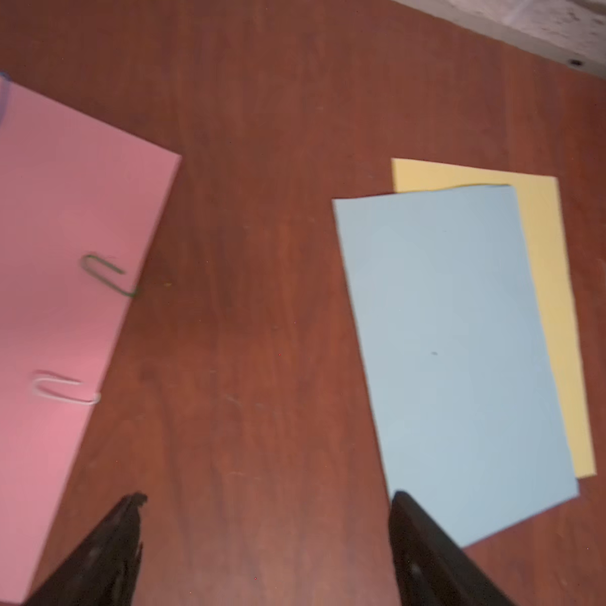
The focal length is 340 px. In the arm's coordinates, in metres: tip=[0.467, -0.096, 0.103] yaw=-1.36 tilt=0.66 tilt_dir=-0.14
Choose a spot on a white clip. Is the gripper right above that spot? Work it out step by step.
White clip: at (64, 391)
Spot straight below the gripper: (222, 438)
Offset right in the picture ≈ -0.078 m
Offset up in the picture ≈ 0.026 m
Picture right, in the arm's axes = (cos(yaw), sin(yaw)) = (cos(-1.36), sin(-1.36)) = (0.209, -0.978)
Picture up, in the arm's axes = (-sin(yaw), cos(yaw)) = (0.978, 0.209)
Move = offset right × picture right + offset up × picture up = -0.078 × (0.209, -0.978) + 0.026 × (0.978, 0.209) = (0.009, 0.082) m
New position = tip + move = (0.467, -0.096) + (0.009, 0.082) = (0.476, -0.014) m
Distance to move = √(0.009² + 0.082²) = 0.082 m
Lined up (within 0.02 m)? 0.082 ≥ 0.02, so no
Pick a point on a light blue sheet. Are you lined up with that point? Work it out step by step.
Light blue sheet: at (457, 357)
Spot straight below the gripper: (222, 438)
Offset right in the picture ≈ 0.153 m
Offset up in the picture ≈ 0.041 m
Picture right, in the arm's axes = (cos(yaw), sin(yaw)) = (cos(-1.36), sin(-1.36)) = (0.209, -0.978)
Picture up, in the arm's axes = (-sin(yaw), cos(yaw)) = (0.978, 0.209)
Move = offset right × picture right + offset up × picture up = 0.153 × (0.209, -0.978) + 0.041 × (0.978, 0.209) = (0.072, -0.141) m
New position = tip + move = (0.467, -0.096) + (0.072, -0.141) = (0.539, -0.237) m
Distance to move = √(0.072² + (-0.141)²) = 0.158 m
Lined up (within 0.02 m)? 0.158 ≥ 0.02, so no
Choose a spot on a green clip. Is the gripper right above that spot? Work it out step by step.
Green clip: at (107, 275)
Spot straight below the gripper: (222, 438)
Offset right in the picture ≈ -0.062 m
Offset up in the picture ≈ 0.080 m
Picture right, in the arm's axes = (cos(yaw), sin(yaw)) = (cos(-1.36), sin(-1.36)) = (0.209, -0.978)
Picture up, in the arm's axes = (-sin(yaw), cos(yaw)) = (0.978, 0.209)
Move = offset right × picture right + offset up × picture up = -0.062 × (0.209, -0.978) + 0.080 × (0.978, 0.209) = (0.065, 0.077) m
New position = tip + move = (0.467, -0.096) + (0.065, 0.077) = (0.532, -0.019) m
Distance to move = √(0.065² + 0.077²) = 0.101 m
Lined up (within 0.02 m)? 0.101 ≥ 0.02, so no
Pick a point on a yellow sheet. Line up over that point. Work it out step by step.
Yellow sheet: at (556, 293)
Spot straight below the gripper: (222, 438)
Offset right in the picture ≈ 0.247 m
Offset up in the picture ≈ 0.086 m
Picture right, in the arm's axes = (cos(yaw), sin(yaw)) = (cos(-1.36), sin(-1.36)) = (0.209, -0.978)
Picture up, in the arm's axes = (-sin(yaw), cos(yaw)) = (0.978, 0.209)
Move = offset right × picture right + offset up × picture up = 0.247 × (0.209, -0.978) + 0.086 × (0.978, 0.209) = (0.136, -0.224) m
New position = tip + move = (0.467, -0.096) + (0.136, -0.224) = (0.603, -0.320) m
Distance to move = √(0.136² + (-0.224)²) = 0.262 m
Lined up already (within 0.02 m)? 0.262 ≥ 0.02, so no
